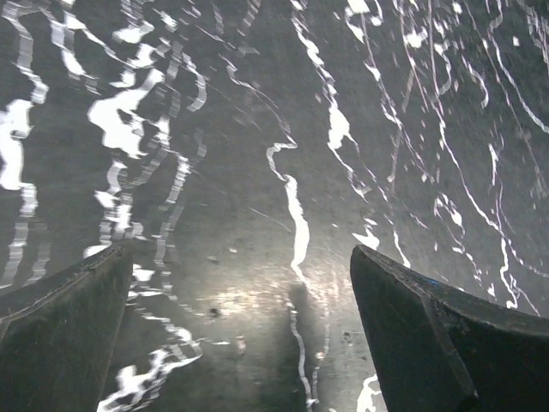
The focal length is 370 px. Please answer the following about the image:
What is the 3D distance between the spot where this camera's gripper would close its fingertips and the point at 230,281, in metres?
0.034

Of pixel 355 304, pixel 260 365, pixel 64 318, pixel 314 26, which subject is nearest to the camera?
pixel 64 318

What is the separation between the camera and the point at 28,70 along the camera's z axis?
0.644ft

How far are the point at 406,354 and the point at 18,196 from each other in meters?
0.179

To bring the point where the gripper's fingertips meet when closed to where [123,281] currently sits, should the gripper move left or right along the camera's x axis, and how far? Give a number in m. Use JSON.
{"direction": "left", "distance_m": 0.043}

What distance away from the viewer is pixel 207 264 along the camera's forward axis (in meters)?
0.178

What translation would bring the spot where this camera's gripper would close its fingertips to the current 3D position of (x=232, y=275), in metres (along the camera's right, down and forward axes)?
(-0.006, 0.014, 0.030)

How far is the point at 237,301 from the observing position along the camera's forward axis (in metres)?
0.174

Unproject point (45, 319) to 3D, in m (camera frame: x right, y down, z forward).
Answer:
(-0.053, 0.026, 0.081)

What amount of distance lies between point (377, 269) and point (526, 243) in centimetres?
14.6

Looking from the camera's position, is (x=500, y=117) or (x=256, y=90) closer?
(x=256, y=90)

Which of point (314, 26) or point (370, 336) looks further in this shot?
point (314, 26)

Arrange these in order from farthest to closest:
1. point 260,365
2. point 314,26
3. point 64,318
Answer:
point 314,26 > point 260,365 > point 64,318

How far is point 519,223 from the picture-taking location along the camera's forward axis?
22.5 cm

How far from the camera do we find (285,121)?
219 millimetres

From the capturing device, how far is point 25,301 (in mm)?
82

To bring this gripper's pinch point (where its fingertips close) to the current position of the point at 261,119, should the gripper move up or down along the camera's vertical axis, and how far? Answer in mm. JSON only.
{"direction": "up", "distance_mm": 69}

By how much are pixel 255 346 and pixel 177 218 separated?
0.072 metres

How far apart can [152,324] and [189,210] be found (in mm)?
57

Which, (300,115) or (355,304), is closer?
(355,304)

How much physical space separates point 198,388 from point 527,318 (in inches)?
5.03

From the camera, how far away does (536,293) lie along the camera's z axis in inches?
8.25

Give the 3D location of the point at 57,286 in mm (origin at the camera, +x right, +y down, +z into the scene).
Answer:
(-57, 21, 93)

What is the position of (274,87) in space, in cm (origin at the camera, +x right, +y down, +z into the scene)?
(-0.1, -7.1, 22.6)

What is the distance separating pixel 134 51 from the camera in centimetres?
21.5

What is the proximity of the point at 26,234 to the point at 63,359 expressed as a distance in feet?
0.333

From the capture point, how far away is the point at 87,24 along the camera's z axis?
21.6 centimetres
